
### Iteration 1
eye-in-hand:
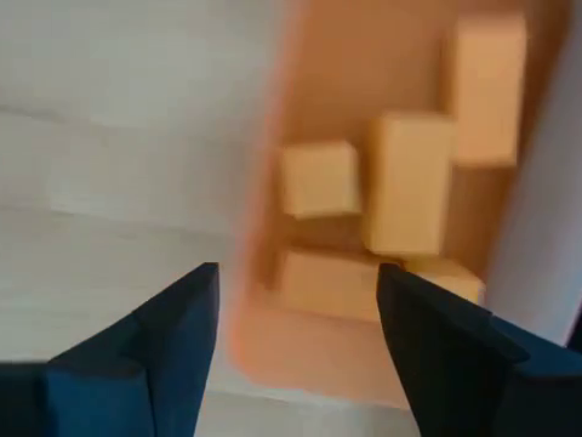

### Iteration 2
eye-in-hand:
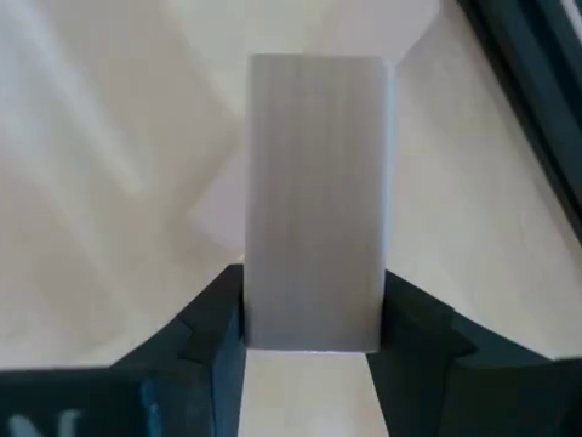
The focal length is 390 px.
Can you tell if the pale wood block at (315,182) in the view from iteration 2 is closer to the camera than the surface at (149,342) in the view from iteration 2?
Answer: No
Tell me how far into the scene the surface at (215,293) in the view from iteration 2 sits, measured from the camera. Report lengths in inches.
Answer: 3.3
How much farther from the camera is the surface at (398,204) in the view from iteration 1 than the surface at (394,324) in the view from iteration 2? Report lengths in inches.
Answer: 4.1
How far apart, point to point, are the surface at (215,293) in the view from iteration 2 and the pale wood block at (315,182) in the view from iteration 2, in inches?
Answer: 1.3
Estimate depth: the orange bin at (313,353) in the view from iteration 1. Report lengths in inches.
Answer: 9.2
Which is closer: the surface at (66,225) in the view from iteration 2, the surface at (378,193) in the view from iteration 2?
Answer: surface at (378,193) in the view from iteration 2
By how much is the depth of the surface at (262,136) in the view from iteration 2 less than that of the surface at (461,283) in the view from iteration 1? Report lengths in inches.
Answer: 4.0
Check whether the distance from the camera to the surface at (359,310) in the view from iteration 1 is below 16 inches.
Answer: Yes
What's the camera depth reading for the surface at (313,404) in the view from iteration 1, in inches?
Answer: 9.5
